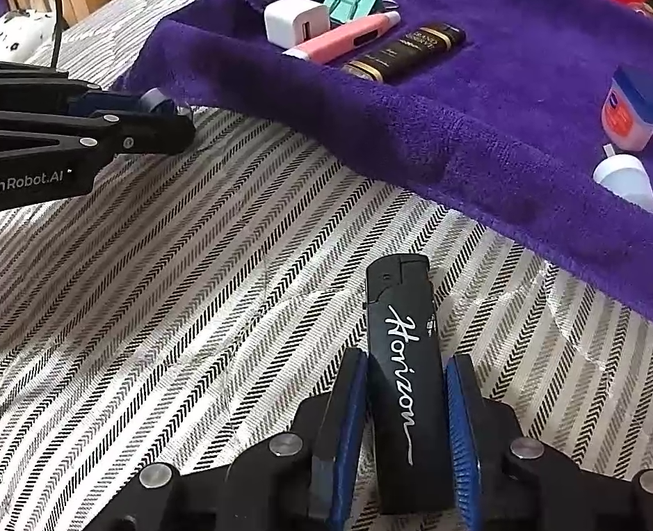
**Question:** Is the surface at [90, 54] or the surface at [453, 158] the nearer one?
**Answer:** The surface at [453, 158] is closer to the camera.

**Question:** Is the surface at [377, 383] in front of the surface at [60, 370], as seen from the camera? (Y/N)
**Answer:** Y

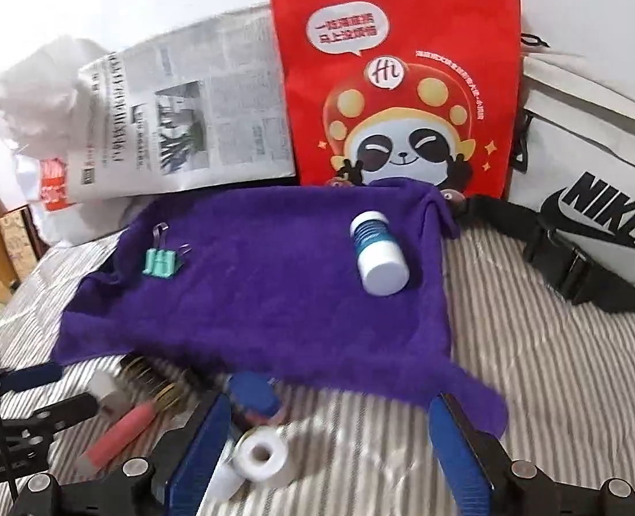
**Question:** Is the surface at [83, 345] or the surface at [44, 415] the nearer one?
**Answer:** The surface at [44, 415] is closer to the camera.

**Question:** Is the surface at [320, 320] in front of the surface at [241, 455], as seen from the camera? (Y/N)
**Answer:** N

